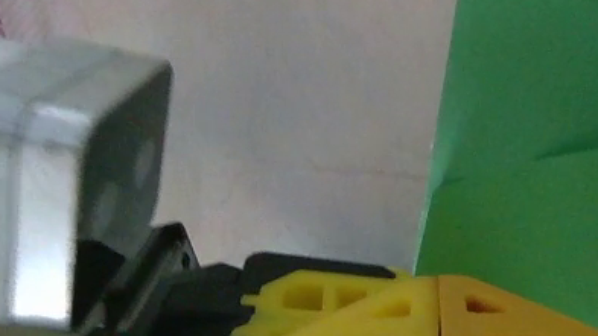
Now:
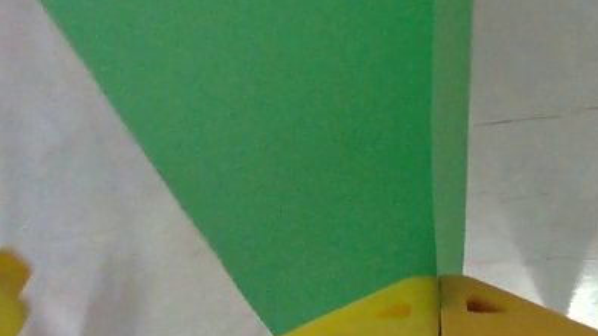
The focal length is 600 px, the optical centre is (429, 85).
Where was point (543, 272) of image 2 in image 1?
hidden
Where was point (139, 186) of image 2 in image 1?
hidden
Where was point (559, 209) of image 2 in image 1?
hidden
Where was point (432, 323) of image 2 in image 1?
on the gripper
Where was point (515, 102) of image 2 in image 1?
[316, 149]
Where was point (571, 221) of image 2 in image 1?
hidden
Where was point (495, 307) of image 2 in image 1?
on the gripper
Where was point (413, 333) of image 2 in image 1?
on the gripper
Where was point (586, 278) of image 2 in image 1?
out of view
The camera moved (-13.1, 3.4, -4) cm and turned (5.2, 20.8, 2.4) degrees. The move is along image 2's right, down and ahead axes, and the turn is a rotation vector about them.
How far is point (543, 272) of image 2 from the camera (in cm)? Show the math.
Same point in image 1: hidden, so can't triangulate
Depth by eye: about 21.3 cm
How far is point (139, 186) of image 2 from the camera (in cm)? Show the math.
Same point in image 1: hidden, so can't triangulate
Depth by eye: about 29.8 cm
